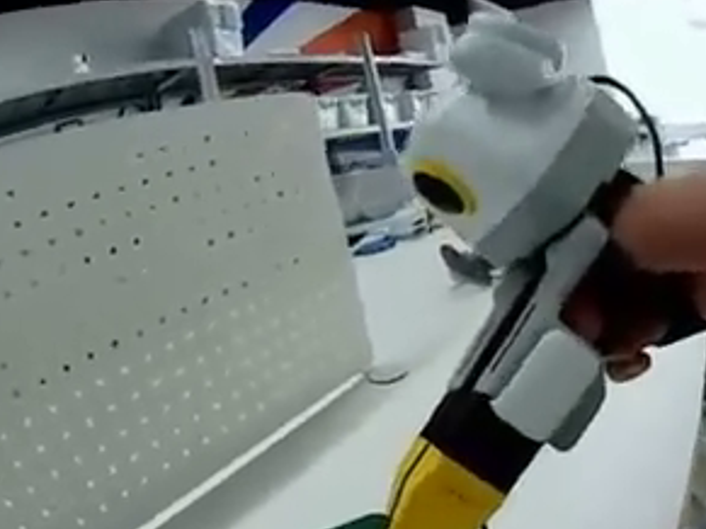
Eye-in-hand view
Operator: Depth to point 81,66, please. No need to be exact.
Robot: 211 cm.
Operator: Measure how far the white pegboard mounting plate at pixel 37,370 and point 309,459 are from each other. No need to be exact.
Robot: 28 cm.
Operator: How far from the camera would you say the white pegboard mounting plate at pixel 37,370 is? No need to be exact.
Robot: 36 cm.
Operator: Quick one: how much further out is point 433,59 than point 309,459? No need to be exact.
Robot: 424 cm.
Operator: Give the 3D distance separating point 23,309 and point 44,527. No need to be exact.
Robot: 19 cm.
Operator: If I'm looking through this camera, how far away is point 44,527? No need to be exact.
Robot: 34 cm.
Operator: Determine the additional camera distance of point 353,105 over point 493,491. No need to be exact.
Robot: 351 cm.
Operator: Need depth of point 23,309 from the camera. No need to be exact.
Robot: 35 cm.
